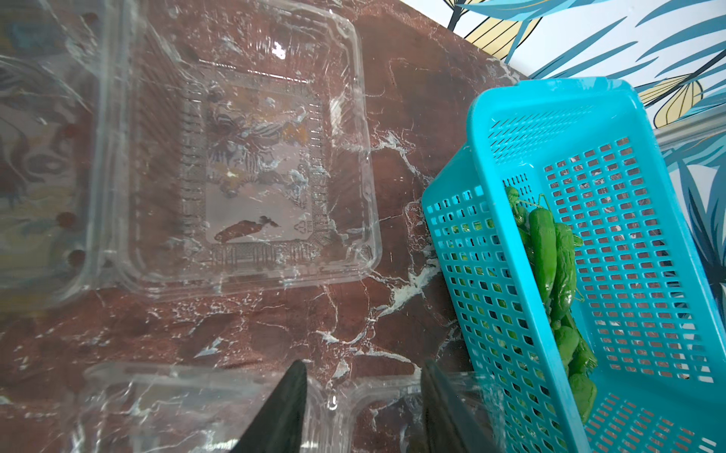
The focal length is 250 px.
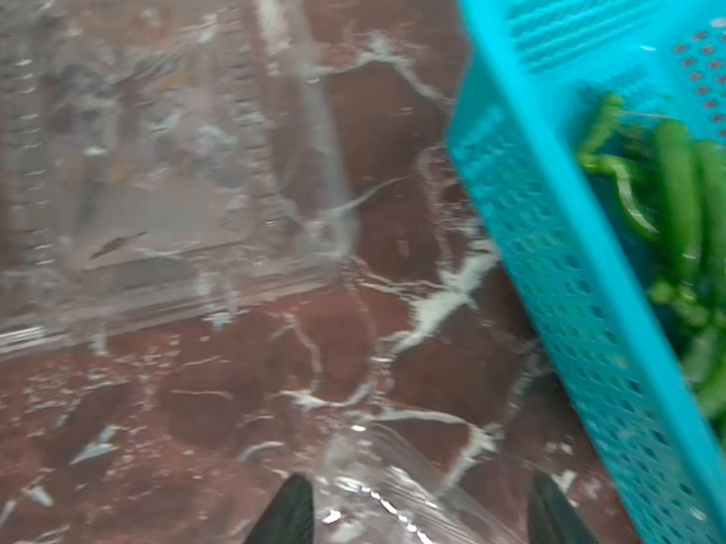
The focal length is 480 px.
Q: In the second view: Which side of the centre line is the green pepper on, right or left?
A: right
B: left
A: A: right
